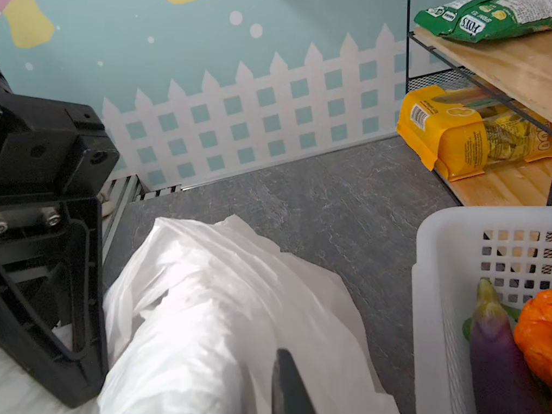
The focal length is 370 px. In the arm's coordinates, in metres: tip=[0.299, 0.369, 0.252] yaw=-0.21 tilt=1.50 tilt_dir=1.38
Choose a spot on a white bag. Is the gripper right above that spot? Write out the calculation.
White bag: at (213, 299)
Going straight down, the gripper lands at: (250, 380)
Error right in the image ≈ -0.011 m
Error up in the image ≈ 0.024 m
Image right, in the arm's axes = (cos(yaw), sin(yaw)) = (cos(-0.21), sin(-0.21)) = (0.978, -0.208)
Image up, in the arm's axes = (-sin(yaw), cos(yaw)) = (0.208, 0.978)
Move = error right × image right + error up × image up = -0.011 × (0.978, -0.208) + 0.024 × (0.208, 0.978) = (-0.006, 0.026) m
Target = tip + move = (0.299, 0.369) + (-0.006, 0.026) = (0.293, 0.395) m
Length of the move = √((-0.006)² + 0.026²) = 0.027 m
Lined up (within 0.02 m)? 0.027 ≥ 0.02, so no
